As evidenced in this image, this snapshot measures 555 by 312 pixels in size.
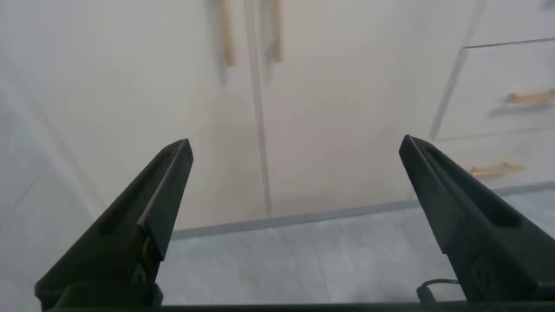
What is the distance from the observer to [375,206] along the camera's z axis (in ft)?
2.926

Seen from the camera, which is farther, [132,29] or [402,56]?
[402,56]

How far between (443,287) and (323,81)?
0.621 metres

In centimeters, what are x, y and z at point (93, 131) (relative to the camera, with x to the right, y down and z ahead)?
(-33.3, -4.8, 53.0)

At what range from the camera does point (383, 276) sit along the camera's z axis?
30.15 inches

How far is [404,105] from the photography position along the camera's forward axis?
0.608 metres

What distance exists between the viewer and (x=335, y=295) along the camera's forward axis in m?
0.736

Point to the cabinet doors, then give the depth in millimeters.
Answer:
[260, 104], 553 millimeters

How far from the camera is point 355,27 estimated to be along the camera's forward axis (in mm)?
487

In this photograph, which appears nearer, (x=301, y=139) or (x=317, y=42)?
(x=317, y=42)

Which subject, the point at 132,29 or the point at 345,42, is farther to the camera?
the point at 345,42

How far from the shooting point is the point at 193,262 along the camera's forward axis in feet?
2.664

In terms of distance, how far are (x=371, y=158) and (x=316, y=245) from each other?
31.6 cm

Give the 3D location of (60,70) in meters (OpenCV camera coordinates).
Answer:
(-0.337, -0.137, 0.454)

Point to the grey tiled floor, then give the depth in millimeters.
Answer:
(303, 261), 807 millimeters

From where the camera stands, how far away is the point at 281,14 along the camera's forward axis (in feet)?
1.483

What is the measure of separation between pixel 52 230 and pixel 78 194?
8.6cm

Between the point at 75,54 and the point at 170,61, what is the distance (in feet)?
0.455

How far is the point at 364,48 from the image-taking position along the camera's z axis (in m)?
0.513
